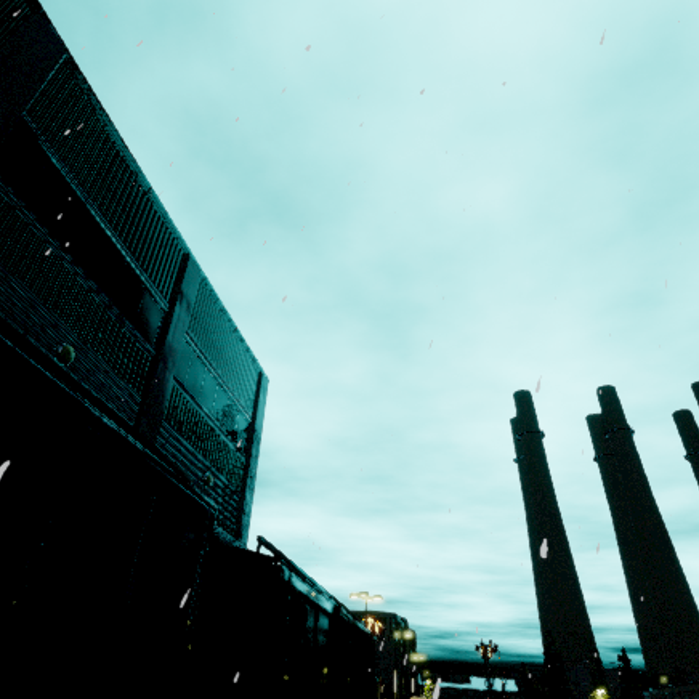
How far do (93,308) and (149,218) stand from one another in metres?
4.07

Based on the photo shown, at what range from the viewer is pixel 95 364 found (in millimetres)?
12108

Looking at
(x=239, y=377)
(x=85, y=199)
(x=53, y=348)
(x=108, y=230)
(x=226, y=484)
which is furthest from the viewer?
(x=239, y=377)

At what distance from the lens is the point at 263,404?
23450 millimetres

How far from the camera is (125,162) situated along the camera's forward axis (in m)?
13.7

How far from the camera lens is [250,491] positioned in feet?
69.6

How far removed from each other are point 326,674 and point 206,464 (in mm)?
8183

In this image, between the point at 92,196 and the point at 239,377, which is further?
the point at 239,377

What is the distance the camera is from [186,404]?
1661cm

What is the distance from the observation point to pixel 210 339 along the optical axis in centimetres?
1872

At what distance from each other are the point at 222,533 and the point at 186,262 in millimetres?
8600

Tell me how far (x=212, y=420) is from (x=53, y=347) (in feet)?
27.2

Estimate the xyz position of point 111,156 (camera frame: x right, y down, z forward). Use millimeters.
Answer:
(-6528, -5284, 13080)

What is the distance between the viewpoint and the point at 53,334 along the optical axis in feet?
35.3

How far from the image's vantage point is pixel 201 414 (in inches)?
693

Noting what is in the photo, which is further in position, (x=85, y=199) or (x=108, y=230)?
(x=108, y=230)

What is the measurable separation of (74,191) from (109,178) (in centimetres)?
158

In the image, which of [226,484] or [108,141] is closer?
[108,141]

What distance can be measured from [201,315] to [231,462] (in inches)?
234

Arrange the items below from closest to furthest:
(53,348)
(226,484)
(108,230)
(53,348) < (108,230) < (226,484)

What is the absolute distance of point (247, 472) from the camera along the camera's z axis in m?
21.1

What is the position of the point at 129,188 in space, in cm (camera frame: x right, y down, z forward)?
(-635, -463, 1386)

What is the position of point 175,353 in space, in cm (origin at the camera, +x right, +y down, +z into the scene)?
(-547, 8, 1563)
